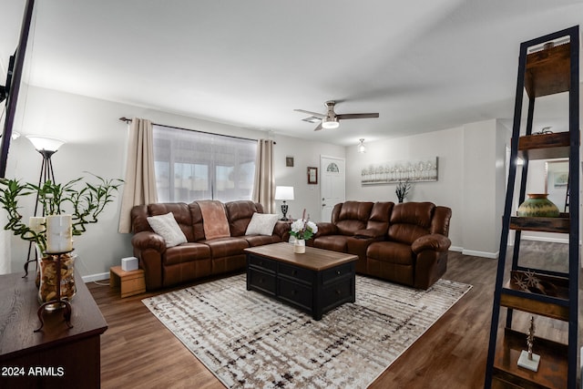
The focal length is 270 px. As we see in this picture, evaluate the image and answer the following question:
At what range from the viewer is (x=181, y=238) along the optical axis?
3.72m

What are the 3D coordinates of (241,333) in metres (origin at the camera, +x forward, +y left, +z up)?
(2.29, 0.42, -1.18)

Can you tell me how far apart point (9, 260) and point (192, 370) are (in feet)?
9.31

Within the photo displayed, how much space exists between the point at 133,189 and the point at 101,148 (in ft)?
2.26

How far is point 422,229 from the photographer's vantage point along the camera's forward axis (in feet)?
12.6

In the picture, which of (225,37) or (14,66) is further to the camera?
(225,37)

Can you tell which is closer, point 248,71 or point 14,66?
point 14,66

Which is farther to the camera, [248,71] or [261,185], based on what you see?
[261,185]

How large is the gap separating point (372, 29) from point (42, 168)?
3.93 metres

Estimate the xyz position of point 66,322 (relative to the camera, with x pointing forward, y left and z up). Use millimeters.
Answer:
(1002, 837, -473)

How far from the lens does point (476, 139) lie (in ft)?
16.5

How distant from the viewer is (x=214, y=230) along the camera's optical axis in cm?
432

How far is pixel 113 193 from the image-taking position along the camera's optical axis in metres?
3.85

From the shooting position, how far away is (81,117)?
3619mm

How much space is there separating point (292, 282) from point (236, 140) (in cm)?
334

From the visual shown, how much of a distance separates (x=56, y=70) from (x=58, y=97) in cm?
72

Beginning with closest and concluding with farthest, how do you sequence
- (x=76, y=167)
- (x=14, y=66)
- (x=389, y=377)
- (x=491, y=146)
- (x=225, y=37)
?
(x=14, y=66)
(x=389, y=377)
(x=225, y=37)
(x=76, y=167)
(x=491, y=146)

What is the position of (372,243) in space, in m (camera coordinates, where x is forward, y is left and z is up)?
(3.80, -1.13, -0.69)

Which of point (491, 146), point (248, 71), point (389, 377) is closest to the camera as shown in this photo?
point (389, 377)

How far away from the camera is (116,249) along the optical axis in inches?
151

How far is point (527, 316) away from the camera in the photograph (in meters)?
2.60

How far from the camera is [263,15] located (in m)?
2.04

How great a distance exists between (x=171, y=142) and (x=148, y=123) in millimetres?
464
